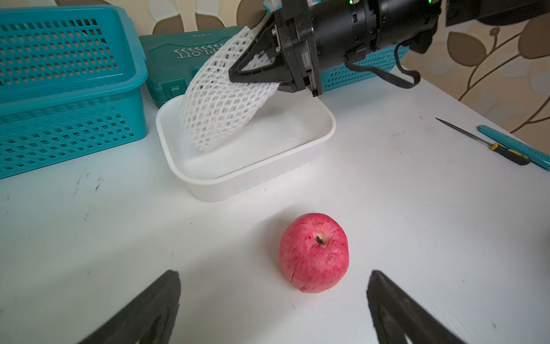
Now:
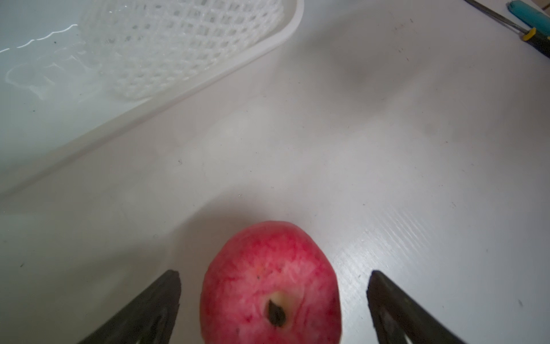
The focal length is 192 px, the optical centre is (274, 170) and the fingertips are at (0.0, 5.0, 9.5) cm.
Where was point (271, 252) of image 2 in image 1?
[319, 217]
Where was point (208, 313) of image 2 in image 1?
[290, 234]
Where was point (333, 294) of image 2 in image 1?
[345, 241]
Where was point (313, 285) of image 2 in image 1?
[336, 233]
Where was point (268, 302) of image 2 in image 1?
[317, 236]
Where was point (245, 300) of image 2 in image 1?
[308, 231]
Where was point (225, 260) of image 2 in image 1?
[299, 219]
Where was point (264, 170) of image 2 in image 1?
[309, 201]
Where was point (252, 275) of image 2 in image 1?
[311, 223]
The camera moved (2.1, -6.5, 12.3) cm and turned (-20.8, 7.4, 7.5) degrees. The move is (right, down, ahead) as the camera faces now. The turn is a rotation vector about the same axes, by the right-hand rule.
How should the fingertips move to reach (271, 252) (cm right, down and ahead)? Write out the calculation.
Match in image 1: (319, 217)
Lens distortion: small
Corrected for the turn = (319, 217) rotated by (20.8, -7.4, -7.5) degrees = (294, 142)
Disparity in y = 142 - 252 = -110 px
Pixels from centre = 142 - 170 = -28 px
Depth = (focal length × move down - pixels from centre × move ahead) / disparity = (192 × (-6.5) - (-28) × 12.3) / (-110) = (-1248 - (-344.4)) / (-110) = -903.6 / (-110) = 8.2 cm
Right of the camera ≈ -0.1 cm
Down from the camera ≈ 3.3 cm
From the fingertips = (right, down, depth) - fingertips = (-0.1, 3.3, 8.2) - (0.0, 5.0, 9.5) = (-0.1, -1.7, -1.3) cm
Between the fingers? no
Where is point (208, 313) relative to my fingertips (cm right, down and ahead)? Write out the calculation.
Match in image 1: (290, 234)
Lens distortion: small
Corrected for the turn = (290, 234) rotated by (20.8, -7.4, -7.5) degrees = (268, 161)
Disparity in y = 161 - 313 = -152 px
Pixels from centre = 161 - 170 = -9 px
Depth = (focal length × move down - pixels from centre × move ahead) / disparity = (192 × (-6.5) - (-9) × 12.3) / (-152) = (-1248 - (-110.7)) / (-152) = -1137.3 / (-152) = 7.5 cm
Right of the camera ≈ -2.6 cm
Down from the camera ≈ 5.2 cm
From the fingertips = (right, down, depth) - fingertips = (-2.6, 5.2, 7.5) - (0.0, 5.0, 9.5) = (-2.6, 0.2, -2.0) cm
Between the fingers? maybe
